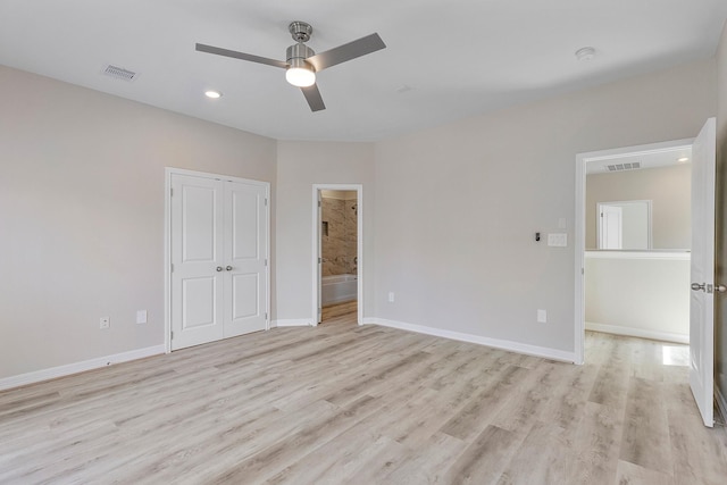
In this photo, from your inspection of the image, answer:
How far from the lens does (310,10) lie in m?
2.17

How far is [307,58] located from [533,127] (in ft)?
8.62

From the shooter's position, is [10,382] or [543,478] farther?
[10,382]

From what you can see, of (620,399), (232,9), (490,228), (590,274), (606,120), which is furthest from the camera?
(590,274)

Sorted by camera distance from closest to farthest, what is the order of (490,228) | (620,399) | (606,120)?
(620,399), (606,120), (490,228)

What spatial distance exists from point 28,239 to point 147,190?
1057mm

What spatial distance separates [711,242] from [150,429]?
380 centimetres

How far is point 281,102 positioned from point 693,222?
375cm

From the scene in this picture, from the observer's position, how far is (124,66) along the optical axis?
287 centimetres

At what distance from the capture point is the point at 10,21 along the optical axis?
2.29 meters

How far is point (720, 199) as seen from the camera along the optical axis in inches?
102

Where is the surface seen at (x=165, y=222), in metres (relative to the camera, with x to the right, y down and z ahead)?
(-2.20, -0.23, 3.80)

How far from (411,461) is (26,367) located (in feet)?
11.0

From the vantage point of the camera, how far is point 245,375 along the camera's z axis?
3.15 m

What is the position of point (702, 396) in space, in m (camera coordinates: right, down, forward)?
(2.27, 1.04, 2.29)

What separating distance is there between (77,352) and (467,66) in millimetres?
4383

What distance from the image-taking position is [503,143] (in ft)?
12.7

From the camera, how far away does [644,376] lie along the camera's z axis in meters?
3.10

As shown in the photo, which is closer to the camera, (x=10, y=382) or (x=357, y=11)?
(x=357, y=11)

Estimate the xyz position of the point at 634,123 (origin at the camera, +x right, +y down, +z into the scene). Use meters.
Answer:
(2.45, -1.08, 3.09)

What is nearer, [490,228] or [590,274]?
[490,228]

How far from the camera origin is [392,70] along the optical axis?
2.97 metres

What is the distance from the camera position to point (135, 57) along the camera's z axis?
2.73 meters
